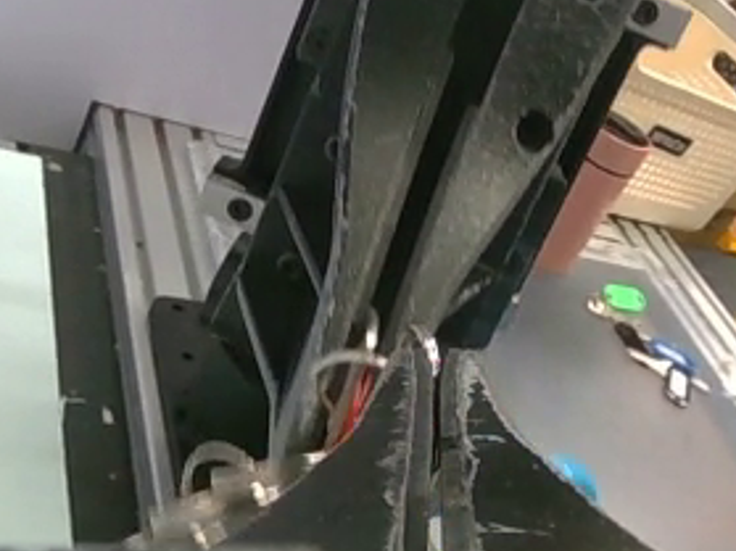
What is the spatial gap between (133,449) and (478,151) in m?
0.374

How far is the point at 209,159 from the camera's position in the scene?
30.32 inches

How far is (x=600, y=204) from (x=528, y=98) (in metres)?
0.645

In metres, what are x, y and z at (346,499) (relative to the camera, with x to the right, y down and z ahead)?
(-0.002, 0.019, 0.091)

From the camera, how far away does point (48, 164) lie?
2.270 feet

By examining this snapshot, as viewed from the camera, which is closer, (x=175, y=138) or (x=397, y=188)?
(x=397, y=188)

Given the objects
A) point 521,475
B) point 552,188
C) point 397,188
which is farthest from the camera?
point 552,188

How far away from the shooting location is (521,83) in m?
0.202

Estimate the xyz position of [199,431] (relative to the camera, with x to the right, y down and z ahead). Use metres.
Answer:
(-0.084, 0.078, 0.528)

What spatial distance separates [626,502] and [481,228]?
1.673 ft

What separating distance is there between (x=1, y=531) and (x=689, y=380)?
1.803 feet

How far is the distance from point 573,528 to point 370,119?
0.125m

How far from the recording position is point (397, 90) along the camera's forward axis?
19.8cm

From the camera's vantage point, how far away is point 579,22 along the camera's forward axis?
20.3 cm

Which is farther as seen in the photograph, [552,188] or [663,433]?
[663,433]

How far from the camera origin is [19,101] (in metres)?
0.740

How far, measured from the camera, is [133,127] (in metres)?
0.758

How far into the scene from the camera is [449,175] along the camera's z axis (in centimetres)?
19.6

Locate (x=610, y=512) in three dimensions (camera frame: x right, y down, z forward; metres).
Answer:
(0.153, 0.149, 0.644)

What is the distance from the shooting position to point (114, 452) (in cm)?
52.3

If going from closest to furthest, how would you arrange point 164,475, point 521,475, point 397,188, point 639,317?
1. point 521,475
2. point 397,188
3. point 164,475
4. point 639,317

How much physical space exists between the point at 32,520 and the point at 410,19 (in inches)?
13.69

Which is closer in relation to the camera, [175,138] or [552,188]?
[552,188]
